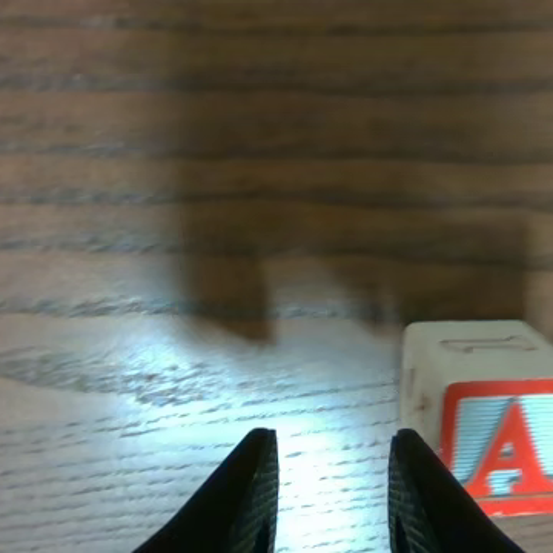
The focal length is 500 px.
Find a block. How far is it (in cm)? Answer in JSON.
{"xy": [498, 394], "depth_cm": 9.1}
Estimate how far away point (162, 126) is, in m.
0.101
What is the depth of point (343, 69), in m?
0.101
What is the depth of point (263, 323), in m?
0.114
